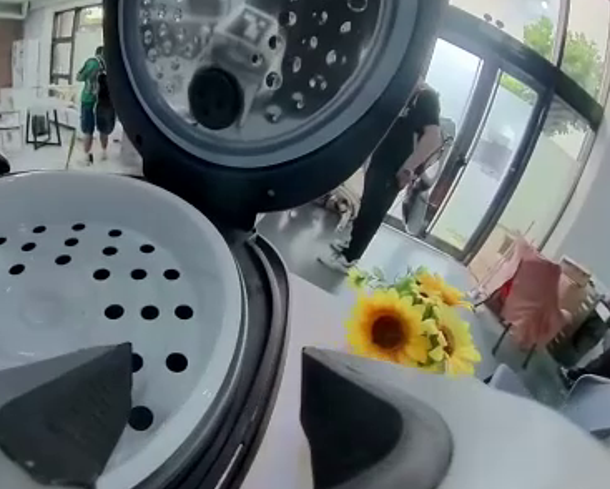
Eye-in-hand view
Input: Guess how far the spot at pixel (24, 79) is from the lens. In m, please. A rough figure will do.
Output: 2.43 m
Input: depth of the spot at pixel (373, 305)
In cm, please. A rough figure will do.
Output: 28 cm
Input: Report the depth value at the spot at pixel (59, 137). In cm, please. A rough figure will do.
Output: 249 cm
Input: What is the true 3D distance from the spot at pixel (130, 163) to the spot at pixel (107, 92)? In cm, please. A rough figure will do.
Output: 100 cm
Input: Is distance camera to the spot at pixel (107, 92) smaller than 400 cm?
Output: yes
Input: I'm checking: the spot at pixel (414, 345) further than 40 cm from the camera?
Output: no
